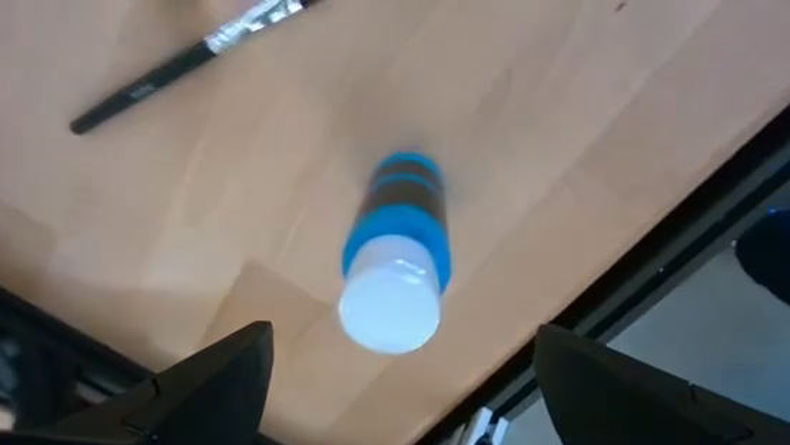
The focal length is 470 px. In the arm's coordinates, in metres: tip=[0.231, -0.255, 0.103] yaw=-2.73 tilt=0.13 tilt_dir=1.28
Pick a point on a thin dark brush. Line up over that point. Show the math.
Thin dark brush: at (185, 65)
Going straight down, the gripper lands at: (402, 316)
Offset right in the picture ≈ -0.092 m
Offset up in the picture ≈ 0.056 m
Picture right, in the arm's axes = (cos(yaw), sin(yaw)) = (cos(-2.73), sin(-2.73)) = (-0.916, -0.400)
Picture up, in the arm's axes = (-sin(yaw), cos(yaw)) = (0.400, -0.916)
Move = offset right × picture right + offset up × picture up = -0.092 × (-0.916, -0.400) + 0.056 × (0.400, -0.916) = (0.107, -0.014) m
New position = tip + move = (0.231, -0.255) + (0.107, -0.014) = (0.338, -0.269) m
Length of the move = √(0.107² + (-0.014)²) = 0.108 m
Lined up to begin with (within 0.02 m)? 0.108 ≥ 0.02, so no
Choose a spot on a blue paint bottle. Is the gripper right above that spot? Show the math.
Blue paint bottle: at (394, 258)
Going straight down, the gripper lands at: (402, 316)
Offset right in the picture ≈ -0.003 m
Offset up in the picture ≈ 0.013 m
Picture right, in the arm's axes = (cos(yaw), sin(yaw)) = (cos(-2.73), sin(-2.73)) = (-0.916, -0.400)
Picture up, in the arm's axes = (-sin(yaw), cos(yaw)) = (0.400, -0.916)
Move = offset right × picture right + offset up × picture up = -0.003 × (-0.916, -0.400) + 0.013 × (0.400, -0.916) = (0.008, -0.011) m
New position = tip + move = (0.231, -0.255) + (0.008, -0.011) = (0.239, -0.266) m
Length of the move = √(0.008² + (-0.011)²) = 0.014 m
Lined up (within 0.02 m)? 0.014 < 0.02, so yes
